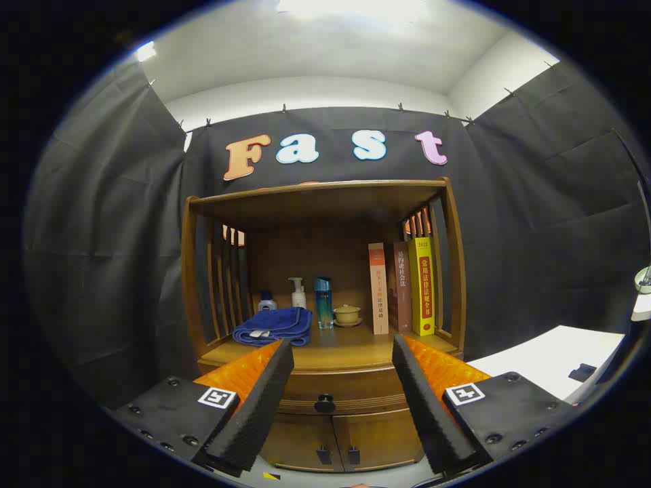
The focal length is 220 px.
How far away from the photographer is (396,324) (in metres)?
0.581

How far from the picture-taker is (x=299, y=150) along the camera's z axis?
4.197 ft

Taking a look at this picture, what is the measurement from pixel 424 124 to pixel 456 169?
487 millimetres

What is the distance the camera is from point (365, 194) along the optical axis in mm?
503

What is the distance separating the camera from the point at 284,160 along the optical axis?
4.164 feet

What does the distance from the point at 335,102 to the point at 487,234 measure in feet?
5.119

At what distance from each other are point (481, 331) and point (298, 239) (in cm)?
117.4

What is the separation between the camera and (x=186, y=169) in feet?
4.298

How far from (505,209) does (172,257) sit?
83.43 inches

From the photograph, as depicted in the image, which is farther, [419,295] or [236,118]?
[236,118]

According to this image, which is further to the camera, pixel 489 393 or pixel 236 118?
pixel 236 118

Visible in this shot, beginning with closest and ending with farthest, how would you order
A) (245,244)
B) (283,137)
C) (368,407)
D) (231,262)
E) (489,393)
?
(489,393), (368,407), (231,262), (245,244), (283,137)

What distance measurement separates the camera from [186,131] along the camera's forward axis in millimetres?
1411

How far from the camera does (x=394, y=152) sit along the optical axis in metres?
1.245

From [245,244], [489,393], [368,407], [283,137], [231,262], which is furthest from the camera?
[283,137]

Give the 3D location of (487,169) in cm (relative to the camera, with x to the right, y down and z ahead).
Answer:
(119.2, -65.9, 124.3)

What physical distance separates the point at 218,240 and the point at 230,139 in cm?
119.1

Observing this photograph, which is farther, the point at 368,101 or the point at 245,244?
the point at 368,101

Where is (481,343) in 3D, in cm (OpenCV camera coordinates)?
(91.7, 67.4, 94.3)

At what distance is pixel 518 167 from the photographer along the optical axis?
1007 mm

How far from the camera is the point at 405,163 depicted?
1.223m

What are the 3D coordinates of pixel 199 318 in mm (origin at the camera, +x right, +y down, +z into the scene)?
(-300, 194, 433)

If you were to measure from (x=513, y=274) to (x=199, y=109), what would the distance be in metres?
2.971
